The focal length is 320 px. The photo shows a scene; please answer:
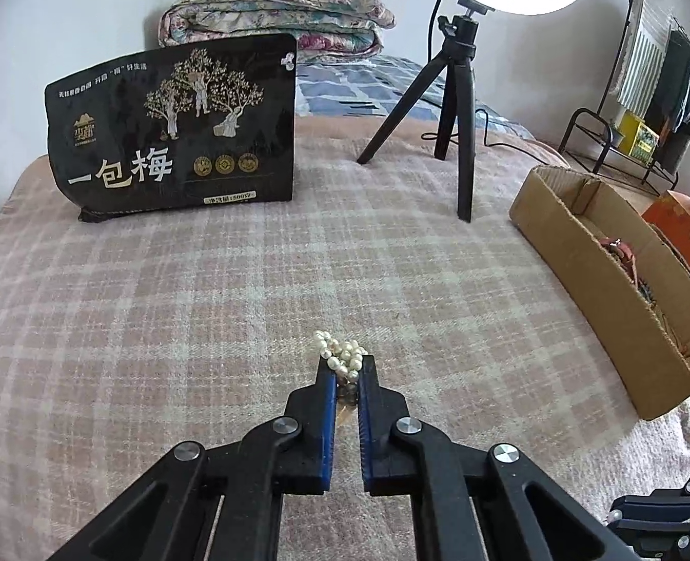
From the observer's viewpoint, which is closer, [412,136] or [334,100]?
[412,136]

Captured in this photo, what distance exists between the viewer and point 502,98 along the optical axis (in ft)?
4.860

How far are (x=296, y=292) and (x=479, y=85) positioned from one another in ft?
5.981

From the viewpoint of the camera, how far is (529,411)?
0.160 metres

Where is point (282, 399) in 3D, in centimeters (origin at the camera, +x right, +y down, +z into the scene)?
(-3.3, 6.3, 15.7)

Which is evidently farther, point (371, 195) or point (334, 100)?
point (334, 100)

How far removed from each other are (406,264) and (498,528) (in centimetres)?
19.9

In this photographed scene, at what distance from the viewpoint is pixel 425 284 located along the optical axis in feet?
0.735

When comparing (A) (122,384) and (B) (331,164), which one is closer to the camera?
(A) (122,384)

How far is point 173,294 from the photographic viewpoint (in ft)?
0.628

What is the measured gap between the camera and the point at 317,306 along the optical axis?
0.657 ft

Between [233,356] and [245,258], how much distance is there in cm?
7.8

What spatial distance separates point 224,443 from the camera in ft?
0.446

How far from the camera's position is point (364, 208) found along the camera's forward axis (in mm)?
277

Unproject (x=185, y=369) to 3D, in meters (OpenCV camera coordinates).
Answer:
(-0.091, 0.051, 0.159)

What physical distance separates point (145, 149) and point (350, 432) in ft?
0.848

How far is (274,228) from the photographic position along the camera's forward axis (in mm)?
247

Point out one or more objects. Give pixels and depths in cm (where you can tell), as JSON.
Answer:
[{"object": "black snack bag", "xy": [174, 129], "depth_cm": 20.7}, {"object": "small tripod", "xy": [456, 103]}, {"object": "cardboard box", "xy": [615, 288], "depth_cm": 17.6}, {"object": "pearl necklace", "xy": [342, 352]}, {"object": "pink checked blanket", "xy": [179, 329], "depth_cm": 17.5}, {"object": "clothes rack", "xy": [651, 73]}]
